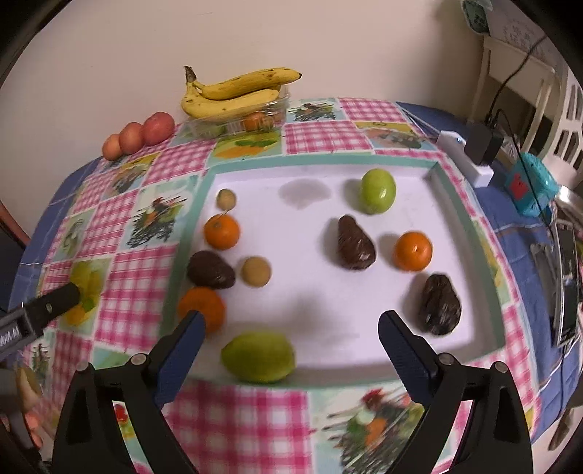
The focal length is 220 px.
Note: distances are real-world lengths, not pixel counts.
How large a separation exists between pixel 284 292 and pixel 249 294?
3.0 cm

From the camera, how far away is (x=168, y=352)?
0.229 feet

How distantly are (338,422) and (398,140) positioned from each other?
366 mm

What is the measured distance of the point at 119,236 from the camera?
0.253m

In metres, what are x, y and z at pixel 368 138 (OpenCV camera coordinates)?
(0.118, -0.170, 0.294)

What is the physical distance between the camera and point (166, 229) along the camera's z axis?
0.809ft

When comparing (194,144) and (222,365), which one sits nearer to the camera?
(222,365)

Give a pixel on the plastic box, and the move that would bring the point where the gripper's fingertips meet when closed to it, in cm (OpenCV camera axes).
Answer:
[240, 121], offset (-8.3, -24.6, 18.6)

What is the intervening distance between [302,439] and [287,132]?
388mm

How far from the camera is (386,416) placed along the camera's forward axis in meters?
0.124

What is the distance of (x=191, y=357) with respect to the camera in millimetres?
86

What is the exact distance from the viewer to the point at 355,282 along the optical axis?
0.186 meters

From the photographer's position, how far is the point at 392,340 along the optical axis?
8.9 centimetres

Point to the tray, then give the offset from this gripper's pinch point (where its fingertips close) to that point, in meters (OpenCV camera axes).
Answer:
(317, 164), offset (0.030, -0.138, 0.119)

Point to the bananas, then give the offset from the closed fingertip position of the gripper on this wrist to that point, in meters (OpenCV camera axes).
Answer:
[237, 93], offset (-0.094, -0.313, 0.185)

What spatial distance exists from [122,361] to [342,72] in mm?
609

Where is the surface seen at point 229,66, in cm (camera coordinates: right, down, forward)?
(-12.9, -39.1, 34.3)

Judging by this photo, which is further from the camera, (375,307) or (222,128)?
(222,128)

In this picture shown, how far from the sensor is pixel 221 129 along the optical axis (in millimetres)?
325
